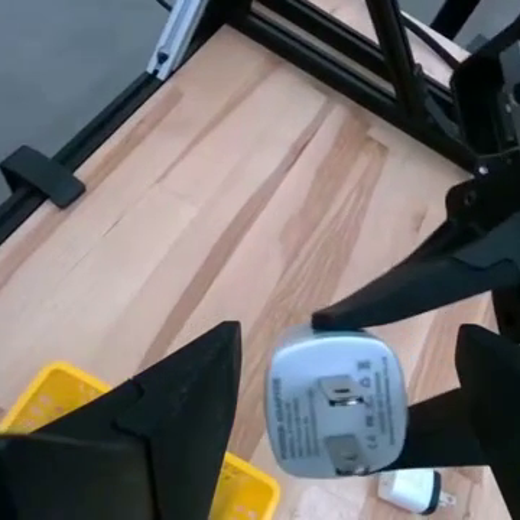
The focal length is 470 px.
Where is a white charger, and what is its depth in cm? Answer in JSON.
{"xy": [337, 402], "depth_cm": 9.2}
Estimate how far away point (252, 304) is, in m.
0.372
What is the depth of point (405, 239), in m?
0.440
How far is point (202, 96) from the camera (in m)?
0.445
